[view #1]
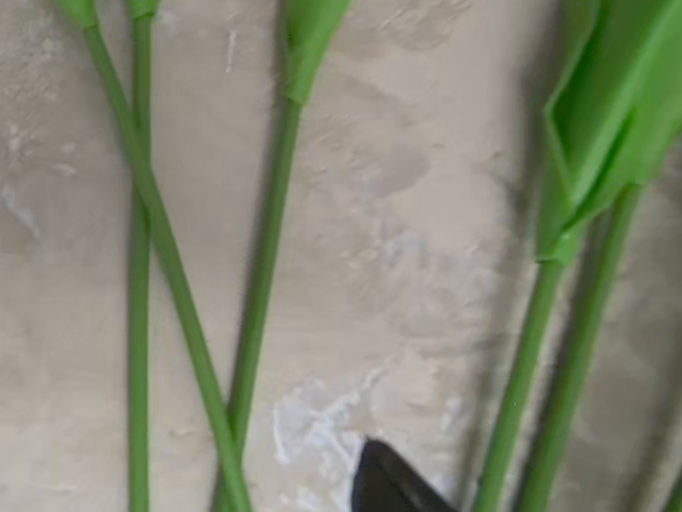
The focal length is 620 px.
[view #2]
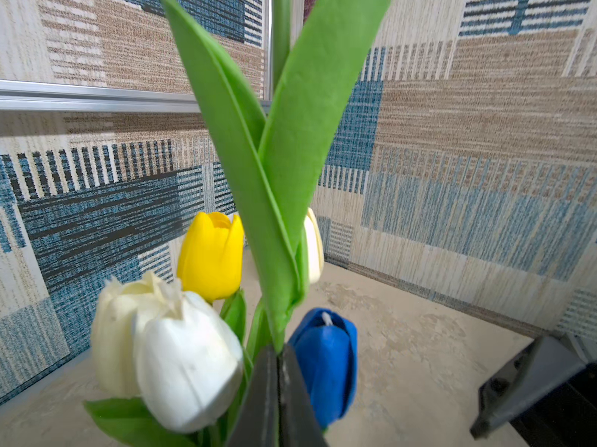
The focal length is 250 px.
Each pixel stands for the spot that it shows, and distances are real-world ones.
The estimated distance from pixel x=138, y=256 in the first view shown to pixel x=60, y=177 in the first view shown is 1 inch.
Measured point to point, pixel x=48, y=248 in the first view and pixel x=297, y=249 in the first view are 3 inches apart.
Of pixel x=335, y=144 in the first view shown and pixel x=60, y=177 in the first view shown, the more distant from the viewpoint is pixel x=335, y=144 in the first view shown.
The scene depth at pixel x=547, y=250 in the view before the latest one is 7 inches.
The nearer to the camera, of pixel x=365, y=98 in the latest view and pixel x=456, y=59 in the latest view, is pixel x=456, y=59 in the latest view.
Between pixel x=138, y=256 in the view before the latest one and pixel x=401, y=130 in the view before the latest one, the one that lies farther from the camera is pixel x=401, y=130 in the view before the latest one.
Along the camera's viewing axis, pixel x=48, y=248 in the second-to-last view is 6 inches out.
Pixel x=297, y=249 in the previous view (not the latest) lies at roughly 7 inches from the camera.
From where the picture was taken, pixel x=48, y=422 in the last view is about 12 inches away.
